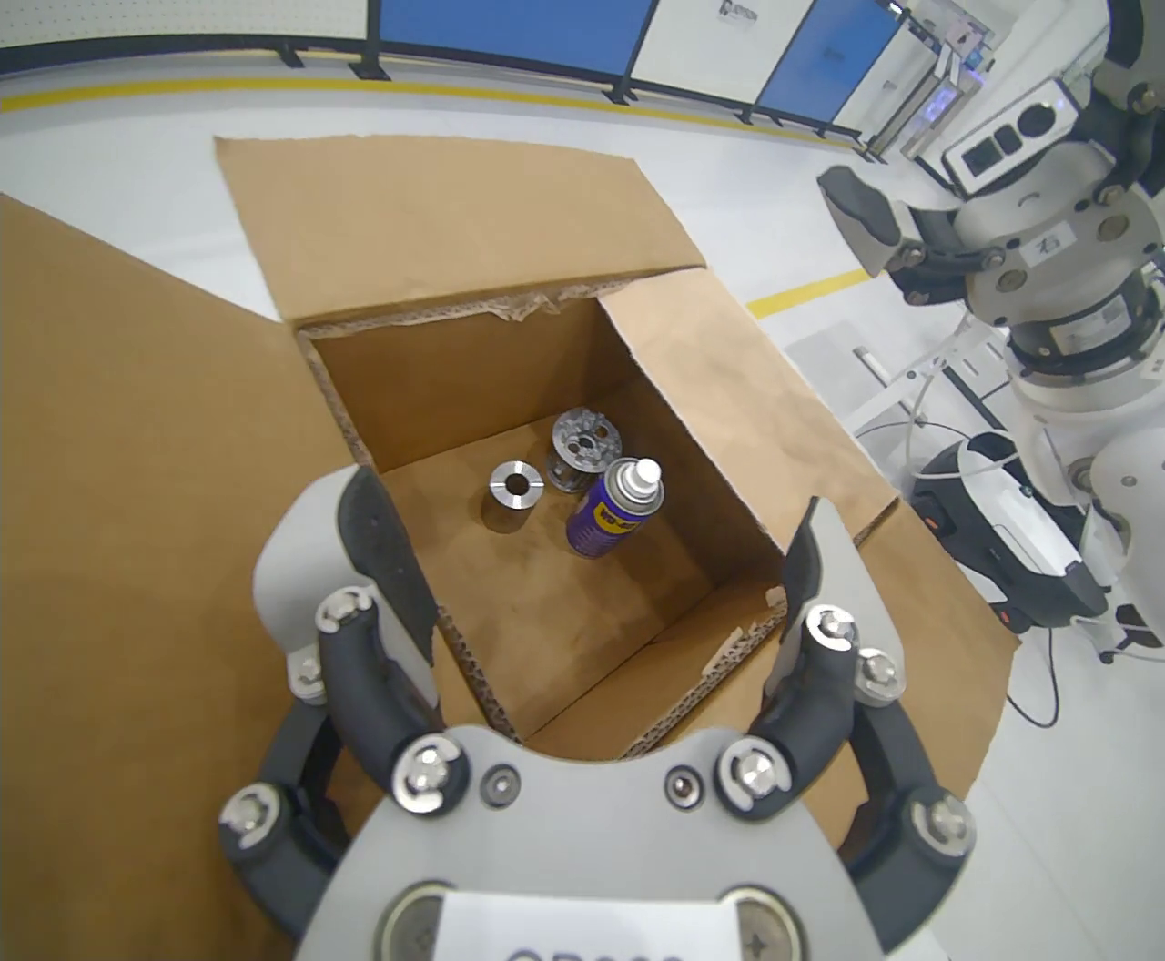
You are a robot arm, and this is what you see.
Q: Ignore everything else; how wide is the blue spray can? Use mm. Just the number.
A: 42
